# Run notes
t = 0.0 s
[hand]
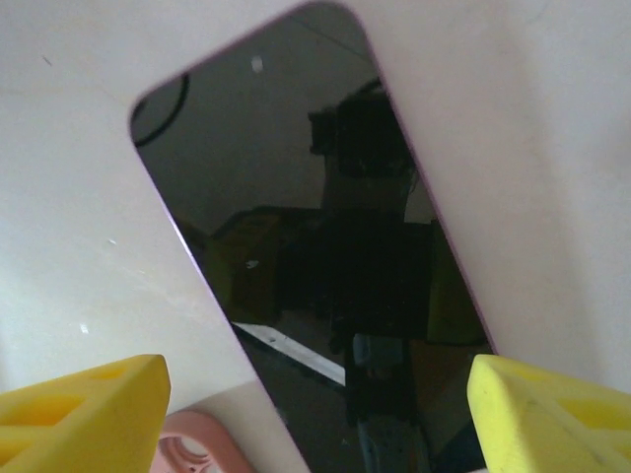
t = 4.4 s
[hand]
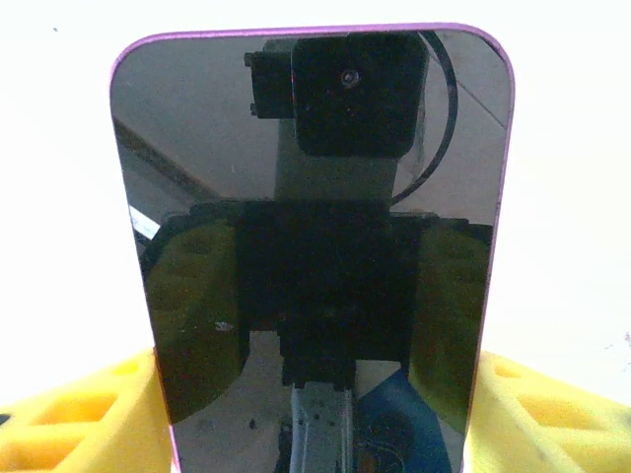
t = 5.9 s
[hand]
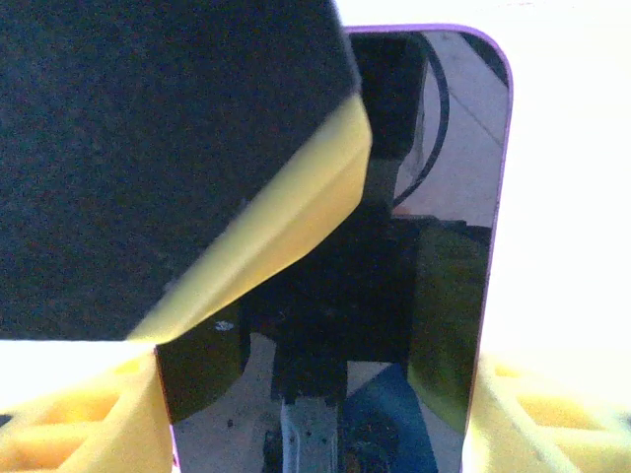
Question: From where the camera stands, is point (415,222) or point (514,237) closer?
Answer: point (415,222)

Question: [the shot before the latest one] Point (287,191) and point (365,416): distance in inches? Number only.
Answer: 2.1

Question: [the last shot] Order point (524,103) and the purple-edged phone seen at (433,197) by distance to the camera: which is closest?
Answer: purple-edged phone seen at (433,197)

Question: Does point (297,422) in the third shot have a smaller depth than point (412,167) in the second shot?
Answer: no

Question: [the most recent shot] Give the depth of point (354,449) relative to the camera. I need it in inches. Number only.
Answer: 3.7

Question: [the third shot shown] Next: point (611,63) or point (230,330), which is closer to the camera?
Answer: point (230,330)

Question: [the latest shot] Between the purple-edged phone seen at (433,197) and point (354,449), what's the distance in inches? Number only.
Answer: 2.5

